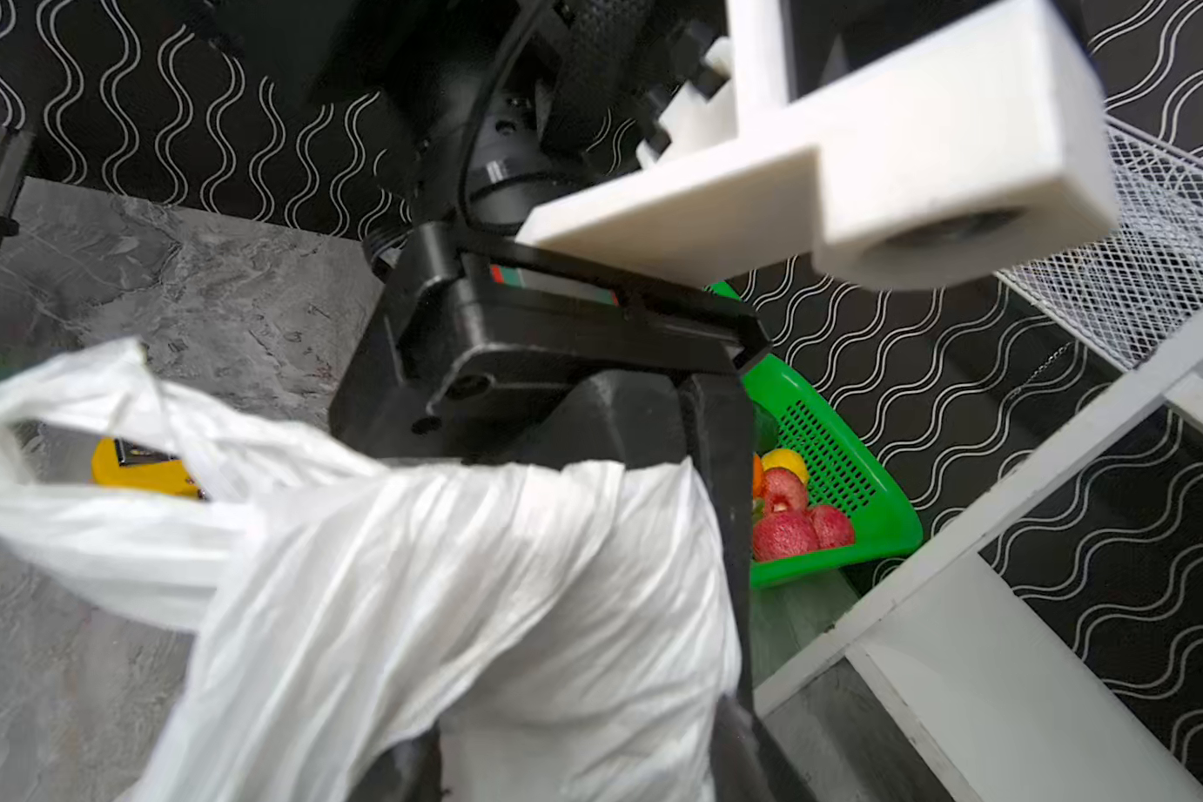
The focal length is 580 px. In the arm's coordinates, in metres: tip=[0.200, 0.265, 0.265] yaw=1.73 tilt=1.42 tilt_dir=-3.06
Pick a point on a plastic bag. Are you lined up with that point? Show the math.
Plastic bag: pixel (511, 603)
Where the gripper would land if it went straight down: (569, 734)
Error right in the image ≈ -0.019 m
Error up in the image ≈ 0.004 m
Image right, in the arm's axes = (cos(yaw), sin(yaw)) = (cos(1.73), sin(1.73)) = (-0.159, 0.987)
Image up, in the arm's axes = (-sin(yaw), cos(yaw)) = (-0.987, -0.159)
Move = error right * image right + error up * image up = -0.019 * (-0.159, 0.987) + 0.004 * (-0.987, -0.159) = (-0.001, -0.019) m
Target = tip + move = (0.200, 0.265) + (-0.001, -0.019) = (0.199, 0.246) m
Length of the move = sqrt((-0.001)^2 + (-0.019)^2) = 0.019 m
Lined up (within 0.02 m)? 0.019 < 0.02, so yes
